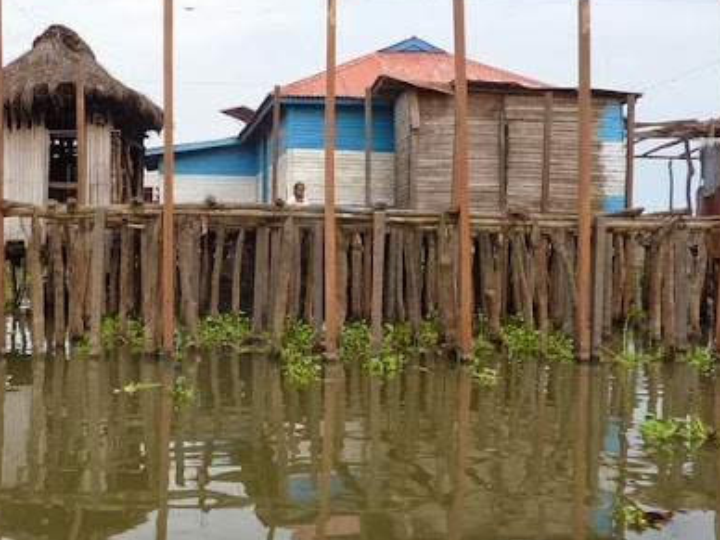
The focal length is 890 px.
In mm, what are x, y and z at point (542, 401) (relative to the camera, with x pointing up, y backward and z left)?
(-1264, -8734, -1739)

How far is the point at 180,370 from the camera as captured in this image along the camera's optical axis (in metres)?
10.4

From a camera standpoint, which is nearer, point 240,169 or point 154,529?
point 154,529

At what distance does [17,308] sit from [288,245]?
10.3 meters

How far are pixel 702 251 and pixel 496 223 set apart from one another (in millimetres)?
3556

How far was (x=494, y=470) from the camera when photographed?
20.0 feet

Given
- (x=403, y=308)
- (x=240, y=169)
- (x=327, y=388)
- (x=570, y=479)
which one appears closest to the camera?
(x=570, y=479)

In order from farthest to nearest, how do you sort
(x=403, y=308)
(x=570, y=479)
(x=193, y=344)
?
(x=403, y=308)
(x=193, y=344)
(x=570, y=479)

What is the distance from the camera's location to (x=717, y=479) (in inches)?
237

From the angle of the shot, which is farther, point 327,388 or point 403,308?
point 403,308

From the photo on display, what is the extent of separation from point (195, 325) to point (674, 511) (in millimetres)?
7275

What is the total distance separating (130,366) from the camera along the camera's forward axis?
10414 mm

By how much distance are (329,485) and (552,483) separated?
1.42 m

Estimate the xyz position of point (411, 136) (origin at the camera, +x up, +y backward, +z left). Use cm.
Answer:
(246, -1660, -93)

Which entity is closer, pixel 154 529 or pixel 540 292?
pixel 154 529

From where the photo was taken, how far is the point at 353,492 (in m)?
5.53

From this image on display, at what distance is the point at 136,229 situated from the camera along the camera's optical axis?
13237 millimetres

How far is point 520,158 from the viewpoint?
1716 centimetres

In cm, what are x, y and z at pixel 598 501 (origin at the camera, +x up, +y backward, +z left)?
(-138, -546, -141)

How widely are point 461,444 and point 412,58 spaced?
16.3 meters

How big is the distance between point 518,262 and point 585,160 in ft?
6.40

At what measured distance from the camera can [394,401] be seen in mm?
8513

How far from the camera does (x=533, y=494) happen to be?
5562 millimetres
